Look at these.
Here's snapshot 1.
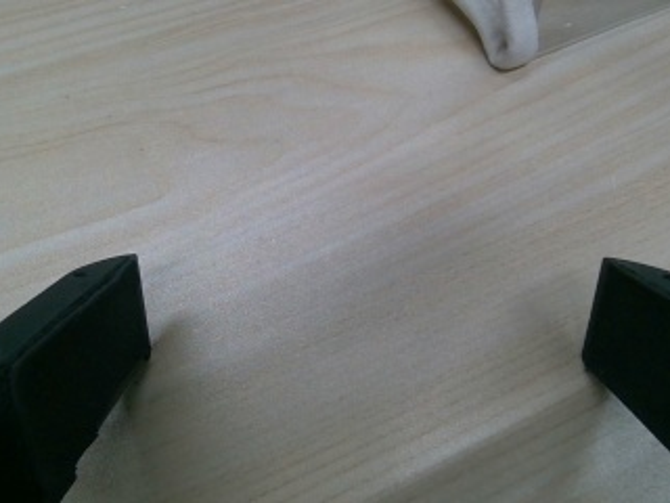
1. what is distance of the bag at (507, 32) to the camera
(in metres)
0.135
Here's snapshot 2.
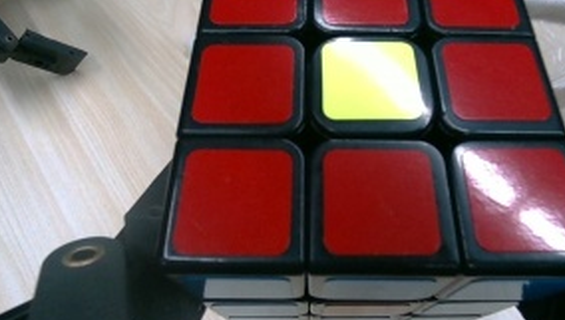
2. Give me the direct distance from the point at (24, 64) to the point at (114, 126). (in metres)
0.089
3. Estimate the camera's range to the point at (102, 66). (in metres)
0.324
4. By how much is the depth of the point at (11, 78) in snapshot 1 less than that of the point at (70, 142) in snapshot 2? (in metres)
0.162
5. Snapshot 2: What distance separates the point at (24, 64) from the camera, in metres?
0.323
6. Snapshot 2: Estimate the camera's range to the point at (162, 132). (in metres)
0.300
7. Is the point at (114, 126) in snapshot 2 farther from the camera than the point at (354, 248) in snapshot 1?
yes
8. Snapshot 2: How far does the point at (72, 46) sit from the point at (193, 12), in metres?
0.095
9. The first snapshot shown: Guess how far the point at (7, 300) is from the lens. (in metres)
0.105
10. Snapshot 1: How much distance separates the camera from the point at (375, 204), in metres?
0.117
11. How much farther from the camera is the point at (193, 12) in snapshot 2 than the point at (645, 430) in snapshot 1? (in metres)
0.253
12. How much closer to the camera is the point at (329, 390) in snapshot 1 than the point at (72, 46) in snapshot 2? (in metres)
0.204
